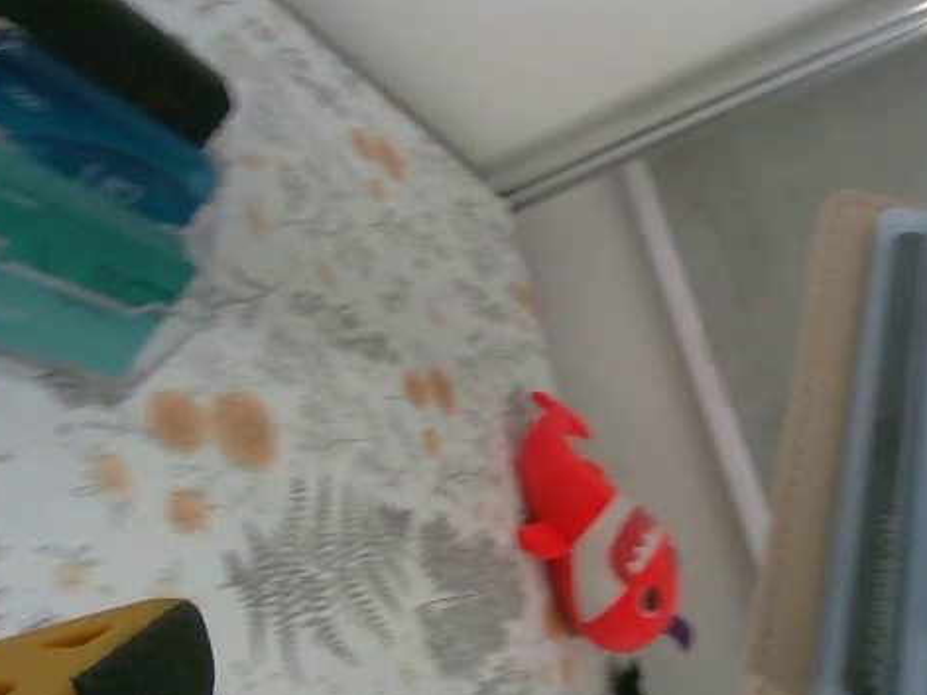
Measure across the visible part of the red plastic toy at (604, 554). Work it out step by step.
Real size ~ 19.1 cm
Edge pixels: (530, 432), (654, 636)
Apparent size = sqrt((654 - 530)**2 + (636 - 432)**2) = 239 px
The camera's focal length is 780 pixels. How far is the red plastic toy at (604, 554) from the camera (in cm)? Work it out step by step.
Distance from the camera = focal length * real size / apparent size = 780 * 19.1 / 239 = 62.3 cm
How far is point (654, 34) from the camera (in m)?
0.792
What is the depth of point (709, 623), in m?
0.787
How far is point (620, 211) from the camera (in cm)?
93.1
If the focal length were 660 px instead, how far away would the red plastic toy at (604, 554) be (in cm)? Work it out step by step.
Distance from the camera = focal length * real size / apparent size = 660 * 19.1 / 239 = 52.7 cm
